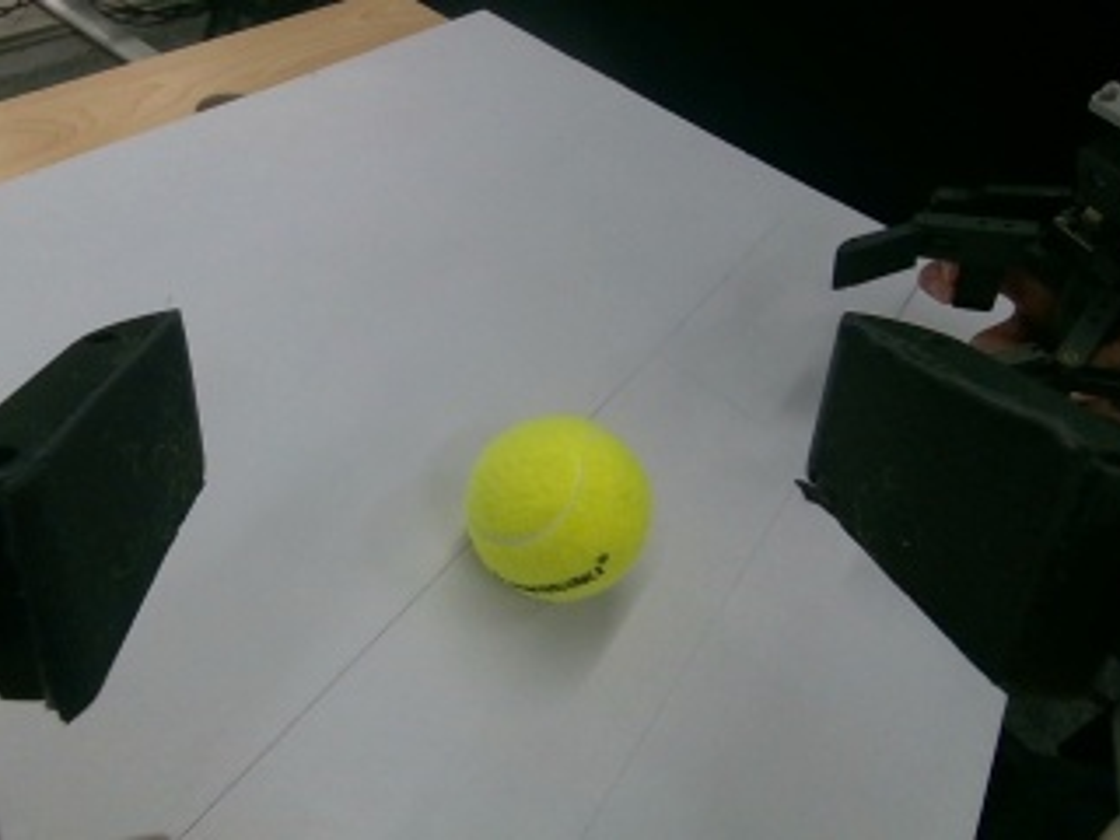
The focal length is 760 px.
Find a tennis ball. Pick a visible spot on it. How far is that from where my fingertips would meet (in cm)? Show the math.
Where the fingertips would meet: pixel (491, 387), depth: about 10.8 cm
Tennis ball: pixel (558, 481), depth: about 25.0 cm
Ahead = object depth - fingertip depth = 25.0 - 10.8 = 14.2 cm
Right of the fingertips: about 2.8 cm
Down from the fingertips: about 2.5 cm
Straight-line distance = sqrt(ahead^2 + right^2 + down^2) = sqrt(14.2^2 + 2.8^2 + 2.5^2) = 14.7 cm
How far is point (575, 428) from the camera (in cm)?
26.4
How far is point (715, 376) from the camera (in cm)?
39.5
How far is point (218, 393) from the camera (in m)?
0.320
